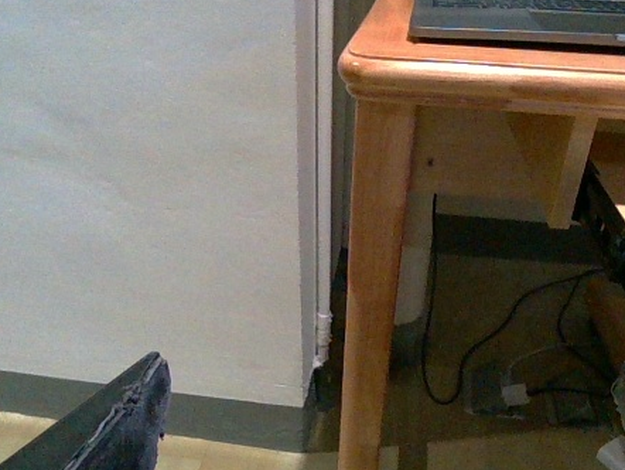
deeper of point [273, 305] and the desk leg @ [371, 339] ... point [273, 305]
point [463, 460] or point [474, 72] farther away ... point [463, 460]
distance camera to point [269, 48] (millimeters) ... 664
point [167, 29] z distance from camera (millimeters) ... 665
